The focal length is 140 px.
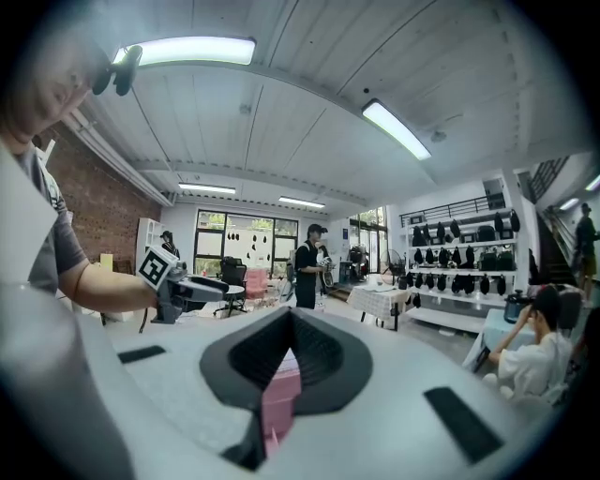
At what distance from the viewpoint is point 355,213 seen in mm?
4243

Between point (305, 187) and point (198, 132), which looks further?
point (305, 187)

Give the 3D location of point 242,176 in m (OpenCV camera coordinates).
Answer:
(-1.003, -1.235, 2.539)

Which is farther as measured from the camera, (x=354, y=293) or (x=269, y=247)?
(x=269, y=247)

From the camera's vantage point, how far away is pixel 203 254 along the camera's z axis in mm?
3944

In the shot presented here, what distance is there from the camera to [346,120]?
4.439 feet

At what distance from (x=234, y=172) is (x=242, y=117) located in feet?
4.09

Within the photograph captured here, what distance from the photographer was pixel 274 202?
14.228 ft

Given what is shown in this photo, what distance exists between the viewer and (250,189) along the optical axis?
3.43m

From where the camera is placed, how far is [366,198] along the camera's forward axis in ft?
11.93

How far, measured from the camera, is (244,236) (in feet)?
14.11

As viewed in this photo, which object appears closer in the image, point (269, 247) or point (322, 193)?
point (322, 193)

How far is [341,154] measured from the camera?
6.556 feet

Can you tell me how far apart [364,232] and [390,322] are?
4280 millimetres

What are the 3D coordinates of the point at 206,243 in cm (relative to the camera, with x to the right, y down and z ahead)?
(-267.8, 9.8, 396.5)

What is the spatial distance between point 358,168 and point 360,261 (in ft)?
13.63

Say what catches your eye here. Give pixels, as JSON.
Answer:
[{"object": "organizer", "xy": [279, 398]}]

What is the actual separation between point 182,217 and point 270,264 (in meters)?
3.15
